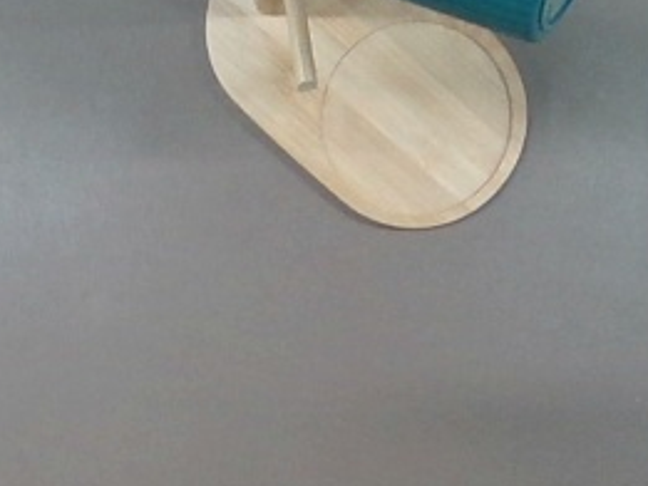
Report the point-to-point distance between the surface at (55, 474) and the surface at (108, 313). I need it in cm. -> 11.3 cm.
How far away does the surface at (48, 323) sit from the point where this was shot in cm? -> 61.2 cm.
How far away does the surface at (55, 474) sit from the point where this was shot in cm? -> 60.8 cm.
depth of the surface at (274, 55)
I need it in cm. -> 62.6 cm.
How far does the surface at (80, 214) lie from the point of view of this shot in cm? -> 61.7 cm.
